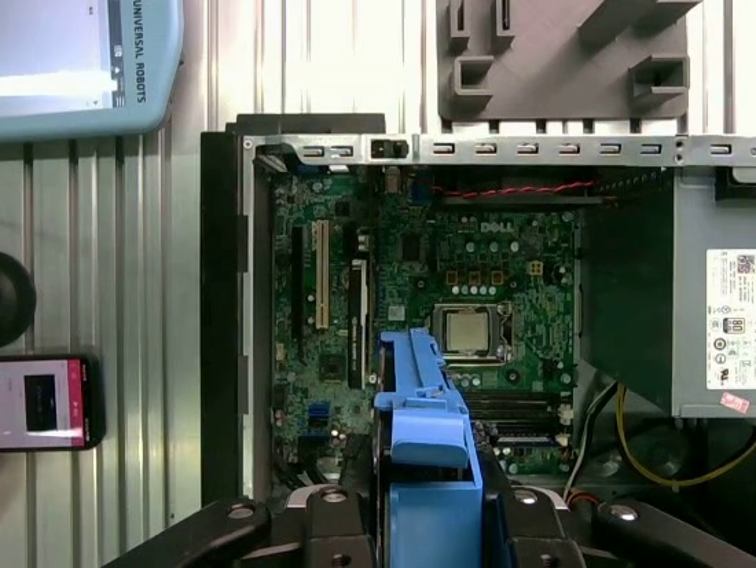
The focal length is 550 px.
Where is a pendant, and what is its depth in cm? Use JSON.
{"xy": [58, 19], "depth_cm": 43.0}
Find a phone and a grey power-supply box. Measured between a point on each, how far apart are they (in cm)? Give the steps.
Phone: pixel (14, 405), depth ≈ 44.7 cm
Grey power-supply box: pixel (744, 306), depth ≈ 29.8 cm
Offset in the image plane ≈ 51.7 cm
Depth offset = 44.7 − 29.8 = 14.9 cm
Distance = √(offset in the image plane² + depth offset²) = √(51.7² + 14.9²) = 53.8 cm
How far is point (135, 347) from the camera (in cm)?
45.8
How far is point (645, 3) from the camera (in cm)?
36.6
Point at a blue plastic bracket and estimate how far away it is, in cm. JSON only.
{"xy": [422, 427], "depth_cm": 12.8}
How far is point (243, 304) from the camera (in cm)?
28.9
